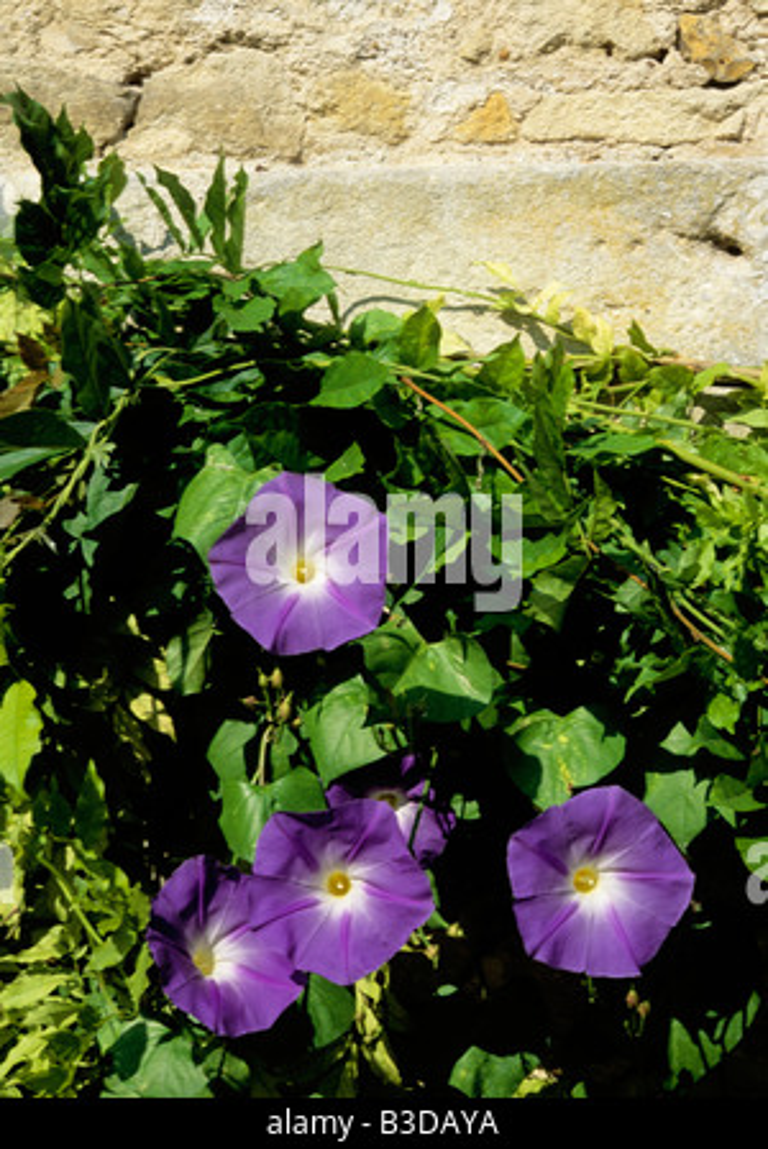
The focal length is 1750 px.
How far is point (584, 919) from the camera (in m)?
0.776
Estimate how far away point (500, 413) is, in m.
0.820
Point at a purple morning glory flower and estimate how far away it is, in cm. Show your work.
Pixel: (597, 884)
Endpoints: (595, 789), (597, 976)
Size in pixels = √((597 - 595)² + (976 - 789)²) = 187 px
Actual size ≈ 8.3 cm
Depth = focal length · actual size / size in pixels = 1750 · 8.3 / 187 = 77.7 cm
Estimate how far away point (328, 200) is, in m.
0.997
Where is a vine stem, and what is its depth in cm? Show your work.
Pixel: (464, 426)
Endpoints: (400, 377), (523, 479)
Size in pixels = √((523 - 400)² + (479 - 377)²) = 160 px
Actual size ≈ 7.3 cm
Depth = focal length · actual size / size in pixels = 1750 · 7.3 / 160 = 79.8 cm
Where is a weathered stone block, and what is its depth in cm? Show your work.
Pixel: (636, 118)
Endpoints: (526, 118), (743, 116)
Size in pixels = √((743 - 526)² + (118 - 116)²) = 217 px
Actual size ≈ 12.7 cm
Depth = focal length · actual size / size in pixels = 1750 · 12.7 / 217 = 102.4 cm
